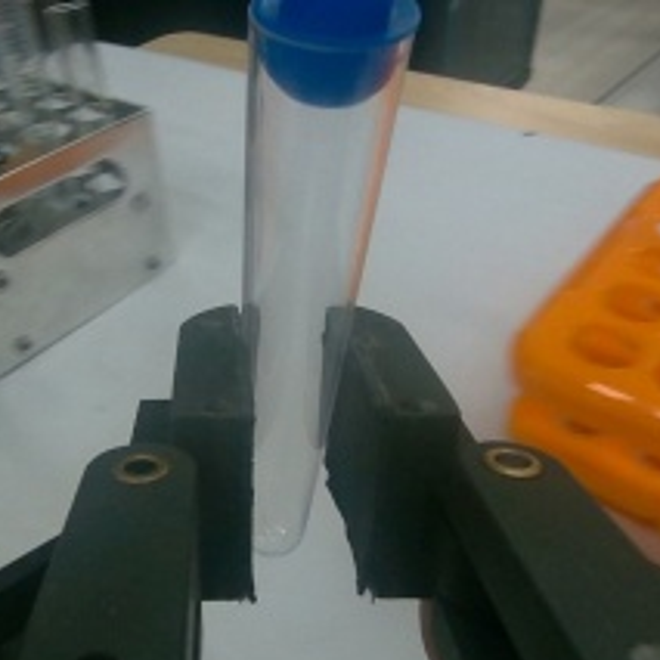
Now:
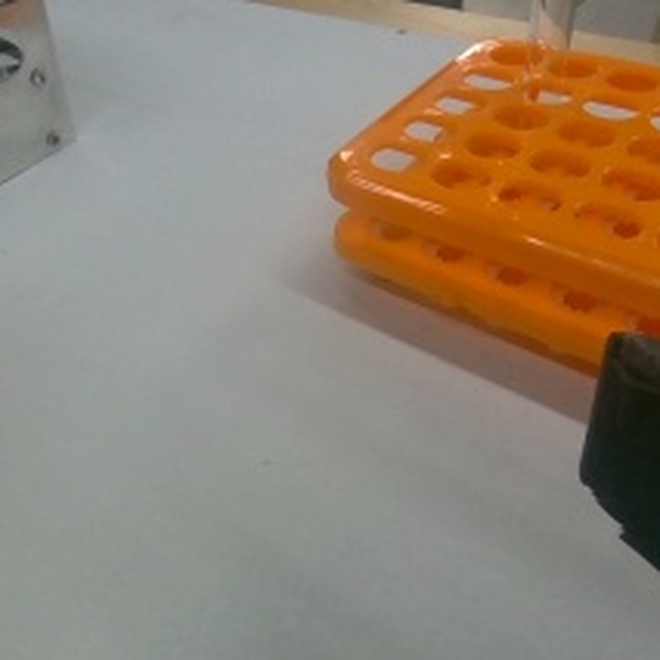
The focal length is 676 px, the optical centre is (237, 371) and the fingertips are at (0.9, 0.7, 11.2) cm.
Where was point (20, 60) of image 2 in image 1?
[122, 183]
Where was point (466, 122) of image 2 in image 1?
out of view
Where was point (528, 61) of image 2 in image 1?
out of view
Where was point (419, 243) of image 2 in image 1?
[621, 443]
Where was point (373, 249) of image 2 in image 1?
[558, 445]
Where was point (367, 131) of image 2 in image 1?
[553, 303]
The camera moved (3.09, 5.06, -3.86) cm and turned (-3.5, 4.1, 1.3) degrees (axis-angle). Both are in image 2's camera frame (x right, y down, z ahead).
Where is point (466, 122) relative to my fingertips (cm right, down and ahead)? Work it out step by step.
Match in image 1: out of view, so can't triangulate
Depth by eye ≈ 23.2 cm
Right of the camera = (x - centre x) · depth / focal length = (466 - 237) · 23.2 / 676 = 7.9 cm
Down from the camera = (y - centre y) · depth / focal length = (122 - 371) · 23.2 / 676 = -8.5 cm
Offset = (right, down, depth) - fingertips = (7.9, -8.5, 23.2) - (0.9, 0.7, 11.2) = (7.0, -9.2, 12.0) cm
Would the fingertips close on that exact spot? no
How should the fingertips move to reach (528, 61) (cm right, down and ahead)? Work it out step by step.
Match in image 1: out of view, so can't triangulate
Depth by eye ≈ 25.9 cm
Right of the camera = (x - centre x) · depth / focal length = (528 - 237) · 25.9 / 676 = 11.1 cm
Down from the camera = (y - centre y) · depth / focal length = (61 - 371) · 25.9 / 676 = -11.9 cm
Offset = (right, down, depth) - fingertips = (11.1, -11.9, 25.9) - (0.9, 0.7, 11.2) = (10.2, -12.6, 14.7) cm
Would the fingertips close on that exact spot? no
